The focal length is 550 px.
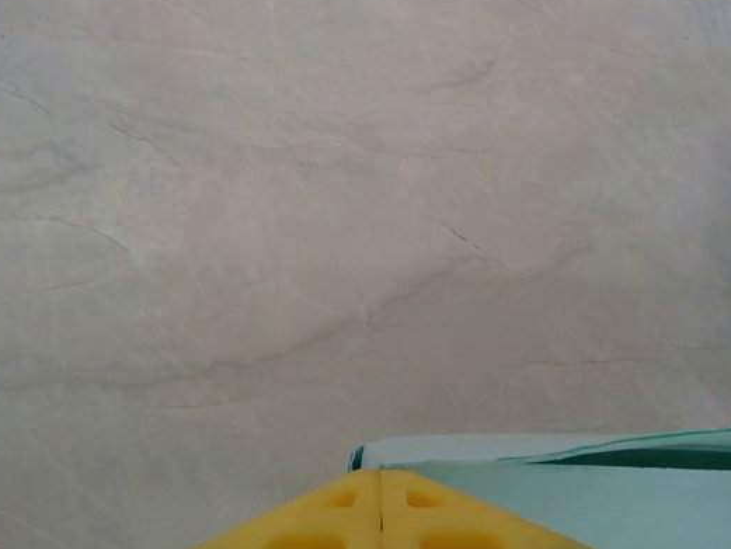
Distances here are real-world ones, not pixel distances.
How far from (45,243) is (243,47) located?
0.540 ft

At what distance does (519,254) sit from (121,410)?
0.647 ft

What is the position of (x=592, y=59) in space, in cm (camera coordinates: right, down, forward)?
(14.9, -14.1, 36.1)

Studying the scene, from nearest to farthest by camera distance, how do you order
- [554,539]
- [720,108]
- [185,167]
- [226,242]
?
[554,539] < [226,242] < [185,167] < [720,108]

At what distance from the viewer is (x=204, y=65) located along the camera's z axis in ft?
1.08

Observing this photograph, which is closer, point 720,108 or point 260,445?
point 260,445

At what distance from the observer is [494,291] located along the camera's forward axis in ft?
0.88

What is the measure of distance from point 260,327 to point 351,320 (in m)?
0.04

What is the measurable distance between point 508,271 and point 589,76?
0.543 ft

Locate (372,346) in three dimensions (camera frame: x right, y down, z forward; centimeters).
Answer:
(0.3, 3.2, 24.7)

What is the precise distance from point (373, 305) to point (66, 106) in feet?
0.66

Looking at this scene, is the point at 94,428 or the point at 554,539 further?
the point at 94,428

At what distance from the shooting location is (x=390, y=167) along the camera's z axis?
0.30 m

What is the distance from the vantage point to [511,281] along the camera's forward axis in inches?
10.64

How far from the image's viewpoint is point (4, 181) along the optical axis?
27.6cm

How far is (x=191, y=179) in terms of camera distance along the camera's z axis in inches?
11.26

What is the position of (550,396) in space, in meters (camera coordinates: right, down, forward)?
(0.083, 0.054, 0.241)

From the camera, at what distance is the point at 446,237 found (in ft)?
0.92

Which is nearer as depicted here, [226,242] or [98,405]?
[98,405]

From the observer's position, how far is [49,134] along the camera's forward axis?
0.29 meters

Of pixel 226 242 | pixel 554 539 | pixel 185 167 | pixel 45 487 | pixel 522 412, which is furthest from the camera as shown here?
pixel 185 167

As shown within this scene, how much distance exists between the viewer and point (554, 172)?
12.15 inches

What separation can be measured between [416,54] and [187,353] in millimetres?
231
